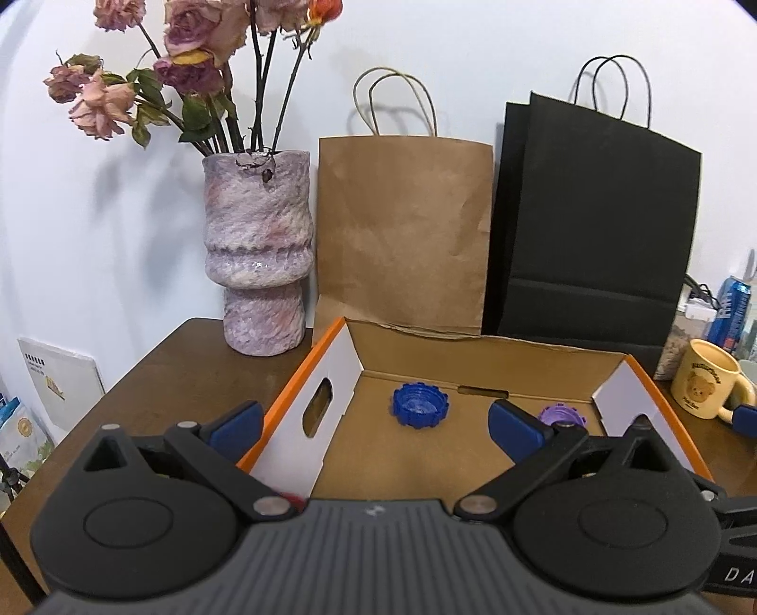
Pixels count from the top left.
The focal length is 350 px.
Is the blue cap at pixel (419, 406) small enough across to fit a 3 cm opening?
no
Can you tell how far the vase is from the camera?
around 34.2 cm
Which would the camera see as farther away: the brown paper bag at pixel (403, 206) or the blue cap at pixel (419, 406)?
the brown paper bag
